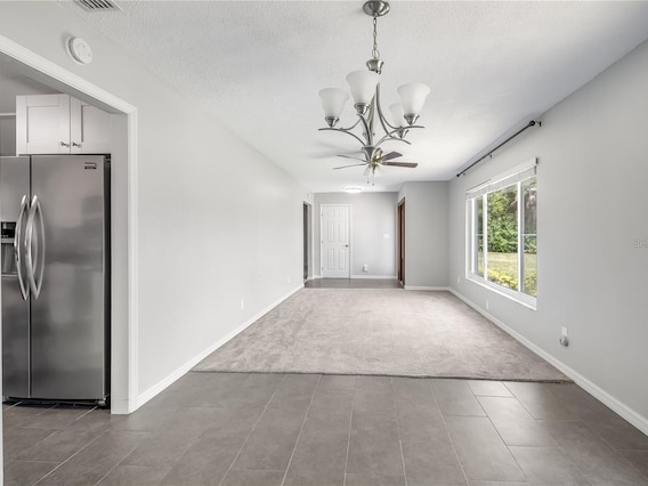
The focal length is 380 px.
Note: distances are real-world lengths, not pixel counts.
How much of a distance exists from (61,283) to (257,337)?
231cm

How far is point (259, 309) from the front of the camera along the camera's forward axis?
5617mm

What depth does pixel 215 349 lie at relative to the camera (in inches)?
155

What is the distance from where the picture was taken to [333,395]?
2.90 meters

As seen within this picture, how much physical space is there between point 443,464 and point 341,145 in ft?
12.6

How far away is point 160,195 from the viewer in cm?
293

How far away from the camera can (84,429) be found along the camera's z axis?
2.37m

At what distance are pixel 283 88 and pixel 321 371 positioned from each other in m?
2.41

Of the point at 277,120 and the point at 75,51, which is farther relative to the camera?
the point at 277,120

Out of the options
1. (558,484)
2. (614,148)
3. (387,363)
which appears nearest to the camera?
(558,484)

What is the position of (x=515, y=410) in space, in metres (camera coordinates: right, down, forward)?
(1.31, 1.15, 2.69)

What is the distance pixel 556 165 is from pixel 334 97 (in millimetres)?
2474

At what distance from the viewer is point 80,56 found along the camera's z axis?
2099mm

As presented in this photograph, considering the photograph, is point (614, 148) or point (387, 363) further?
point (387, 363)

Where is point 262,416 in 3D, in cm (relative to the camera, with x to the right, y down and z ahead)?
(-41, 116, 255)

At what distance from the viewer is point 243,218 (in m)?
4.84

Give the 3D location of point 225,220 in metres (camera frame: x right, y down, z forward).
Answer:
(-1.10, -0.25, 4.23)

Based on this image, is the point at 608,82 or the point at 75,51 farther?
the point at 608,82

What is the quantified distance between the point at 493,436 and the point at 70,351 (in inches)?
112

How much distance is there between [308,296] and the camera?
7572mm

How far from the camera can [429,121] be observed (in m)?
4.02

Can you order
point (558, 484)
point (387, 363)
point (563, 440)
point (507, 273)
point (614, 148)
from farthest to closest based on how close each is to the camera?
point (507, 273) > point (387, 363) > point (614, 148) > point (563, 440) > point (558, 484)

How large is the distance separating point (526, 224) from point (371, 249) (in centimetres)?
619
